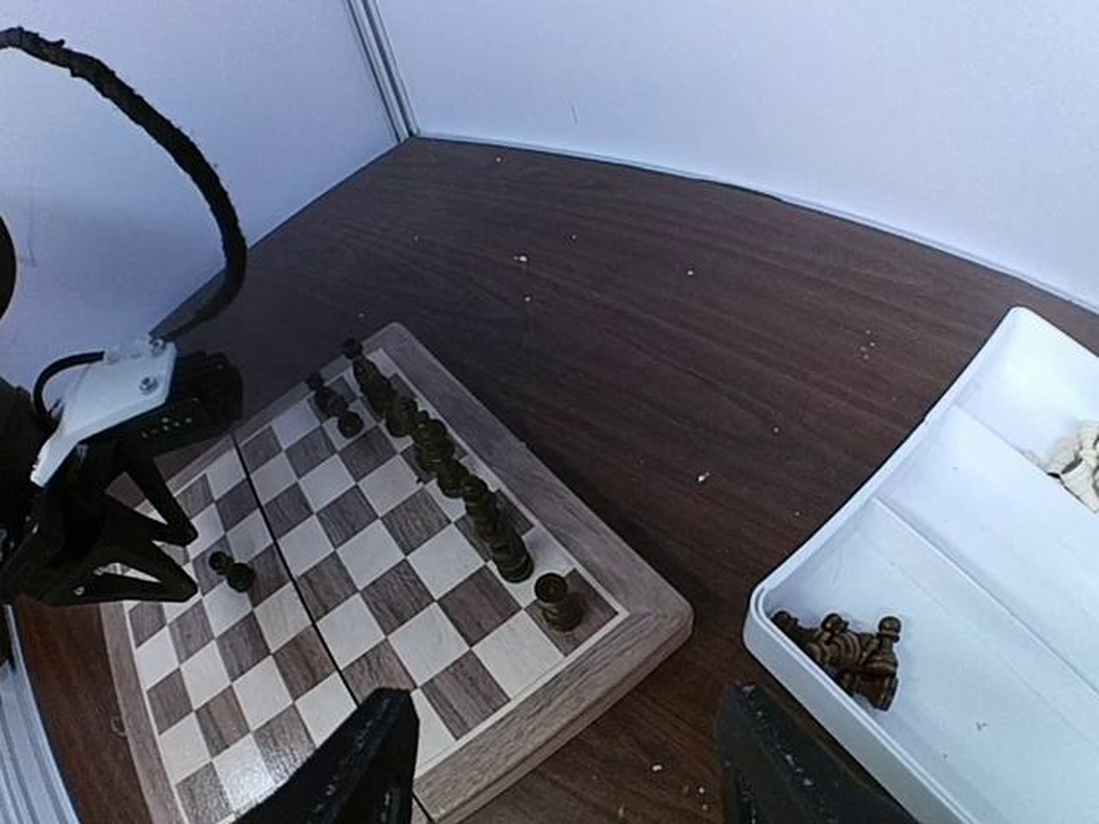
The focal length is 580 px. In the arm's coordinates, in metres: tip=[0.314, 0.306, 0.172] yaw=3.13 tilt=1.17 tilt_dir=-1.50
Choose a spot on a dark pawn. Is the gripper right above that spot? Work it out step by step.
Dark pawn: at (237, 575)
Where the gripper would land: (639, 790)
Offset right in the image ≈ -0.202 m
Offset up in the image ≈ 0.098 m
Image right, in the arm's axes = (cos(yaw), sin(yaw)) = (cos(3.13), sin(3.13)) = (-1.000, 0.012)
Image up, in the arm's axes = (-sin(yaw), cos(yaw)) = (-0.012, -1.000)
Move = offset right × image right + offset up × image up = -0.202 × (-1.000, 0.012) + 0.098 × (-0.012, -1.000) = (0.201, -0.100) m
Target = tip + move = (0.314, 0.306) + (0.201, -0.100) = (0.515, 0.206) m
Length of the move = √(0.201² + (-0.100)²) = 0.225 m
Lined up (within 0.02 m)? 0.225 ≥ 0.02, so no
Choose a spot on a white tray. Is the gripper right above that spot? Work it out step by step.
White tray: at (959, 541)
Where the gripper would land: (639, 790)
Offset right in the image ≈ 0.174 m
Offset up in the image ≈ 0.092 m
Image right, in the arm's axes = (cos(yaw), sin(yaw)) = (cos(3.13), sin(3.13)) = (-1.000, 0.012)
Image up, in the arm's axes = (-sin(yaw), cos(yaw)) = (-0.012, -1.000)
Move = offset right × image right + offset up × image up = 0.174 × (-1.000, 0.012) + 0.092 × (-0.012, -1.000) = (-0.175, -0.090) m
Target = tip + move = (0.314, 0.306) + (-0.175, -0.090) = (0.139, 0.216) m
Length of the move = √((-0.175)² + (-0.090)²) = 0.197 m
Lined up (within 0.02 m)? 0.197 ≥ 0.02, so no
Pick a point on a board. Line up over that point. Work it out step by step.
Board: at (380, 591)
Where the gripper would land: (639, 790)
Offset right in the image ≈ -0.116 m
Offset up in the image ≈ 0.093 m
Image right, in the arm's axes = (cos(yaw), sin(yaw)) = (cos(3.13), sin(3.13)) = (-1.000, 0.012)
Image up, in the arm's axes = (-sin(yaw), cos(yaw)) = (-0.012, -1.000)
Move = offset right × image right + offset up × image up = -0.116 × (-1.000, 0.012) + 0.093 × (-0.012, -1.000) = (0.115, -0.094) m
Target = tip + move = (0.314, 0.306) + (0.115, -0.094) = (0.429, 0.212) m
Length of the move = √(0.115² + (-0.094)²) = 0.149 m
Lined up already (within 0.02 m)? 0.149 ≥ 0.02, so no
